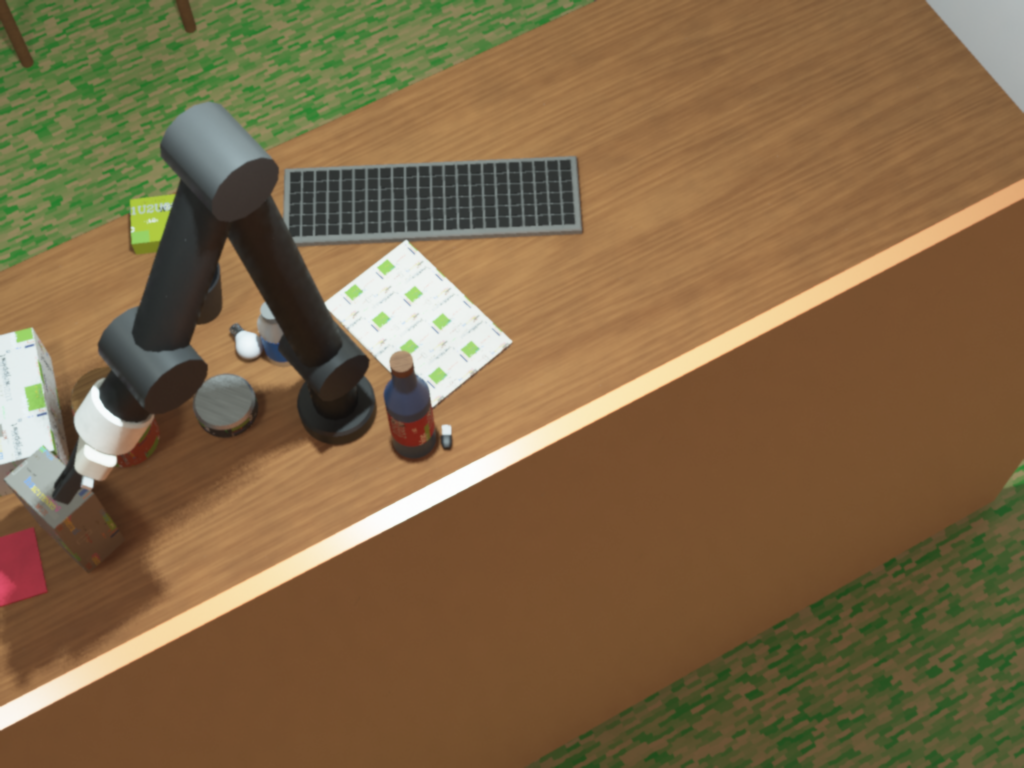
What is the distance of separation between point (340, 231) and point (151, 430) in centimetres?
40.6

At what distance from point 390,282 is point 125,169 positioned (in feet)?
4.711

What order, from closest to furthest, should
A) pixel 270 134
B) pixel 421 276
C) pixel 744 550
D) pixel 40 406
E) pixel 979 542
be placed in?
1. pixel 40 406
2. pixel 421 276
3. pixel 744 550
4. pixel 979 542
5. pixel 270 134

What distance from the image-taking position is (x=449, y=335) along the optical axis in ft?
7.113

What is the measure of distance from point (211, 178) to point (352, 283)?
2.389 ft

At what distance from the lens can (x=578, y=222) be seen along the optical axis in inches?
88.31

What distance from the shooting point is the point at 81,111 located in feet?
11.475

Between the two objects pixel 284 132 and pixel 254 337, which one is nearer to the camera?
pixel 254 337

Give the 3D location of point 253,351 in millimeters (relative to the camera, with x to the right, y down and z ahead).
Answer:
(-358, -45, 2140)

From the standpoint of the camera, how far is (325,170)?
228.5 centimetres

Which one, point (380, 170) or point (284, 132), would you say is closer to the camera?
point (380, 170)

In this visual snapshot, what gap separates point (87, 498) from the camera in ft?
6.231

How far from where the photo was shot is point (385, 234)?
88.12 inches

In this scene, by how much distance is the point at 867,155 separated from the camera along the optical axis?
230.5 cm

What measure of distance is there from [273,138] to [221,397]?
1.477m

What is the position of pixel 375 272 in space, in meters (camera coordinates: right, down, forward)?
(-0.196, -0.160, 2.215)

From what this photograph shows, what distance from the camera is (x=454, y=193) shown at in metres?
2.264
